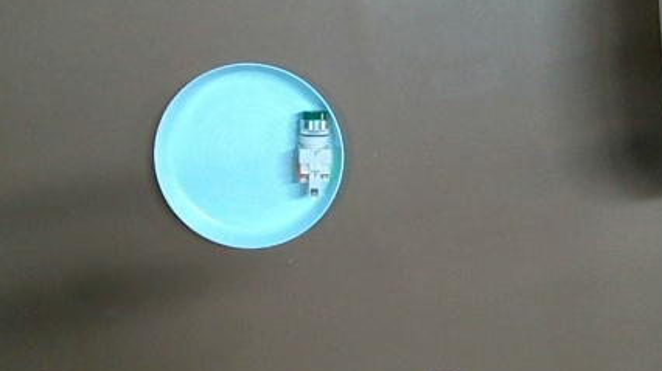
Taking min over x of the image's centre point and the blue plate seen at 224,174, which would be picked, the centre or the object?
The object
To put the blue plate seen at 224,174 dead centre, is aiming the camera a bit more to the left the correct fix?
Yes
